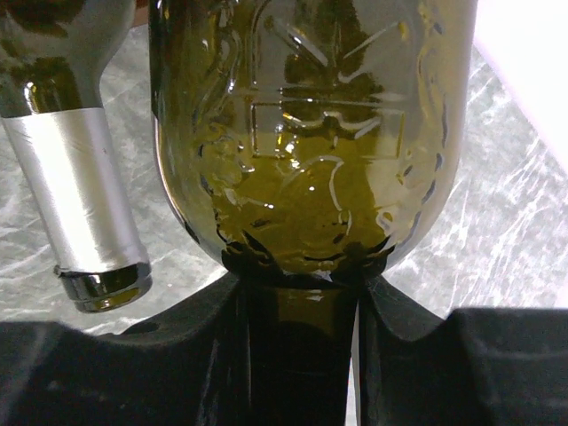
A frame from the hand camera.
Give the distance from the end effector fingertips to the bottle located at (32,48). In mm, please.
108 mm

